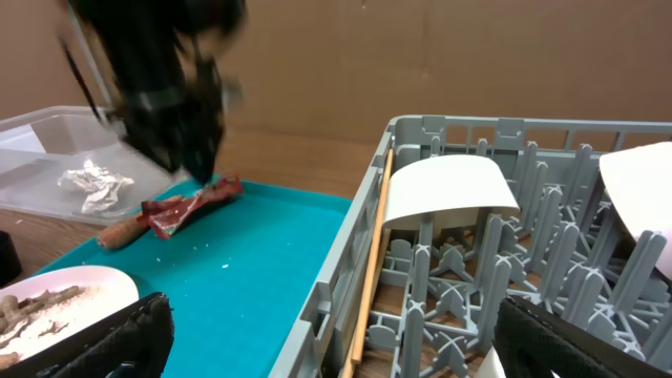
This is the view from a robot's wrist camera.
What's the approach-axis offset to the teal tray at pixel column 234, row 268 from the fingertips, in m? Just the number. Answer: 0.224
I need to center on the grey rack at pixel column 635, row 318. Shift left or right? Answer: right
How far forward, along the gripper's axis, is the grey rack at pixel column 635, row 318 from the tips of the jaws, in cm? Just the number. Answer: 12.7
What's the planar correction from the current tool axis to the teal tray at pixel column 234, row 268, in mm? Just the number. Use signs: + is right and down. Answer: -107, 160
